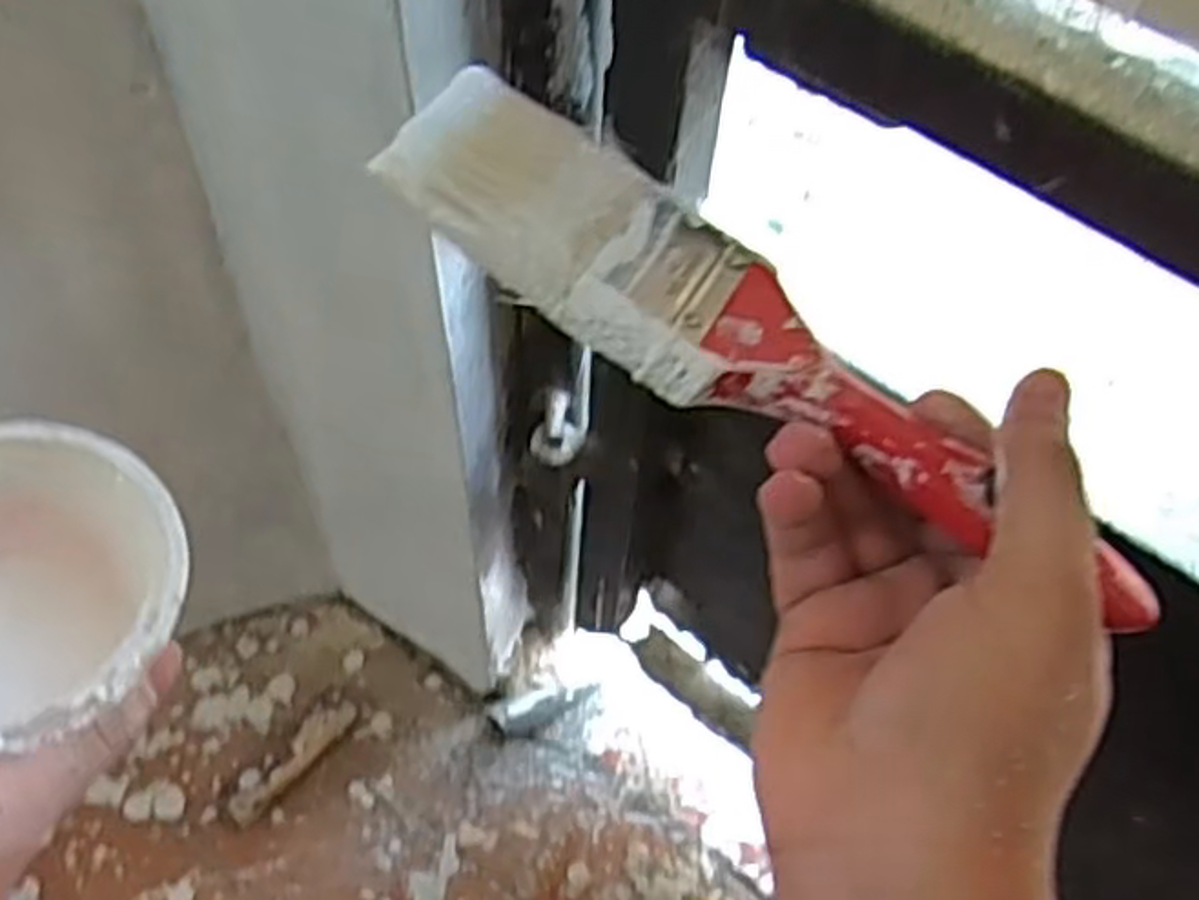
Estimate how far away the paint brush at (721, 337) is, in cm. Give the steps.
Edges: (413, 114), (989, 536)
Real size parallel to the image plane ≈ 17.5 cm
Size in the image = √((989 - 413)² + (536 - 114)²) = 714 px
Focal length ≈ 1180 px
Depth = focal length · real size / size in the image = 1180 · 17.5 / 714 = 28.9 cm
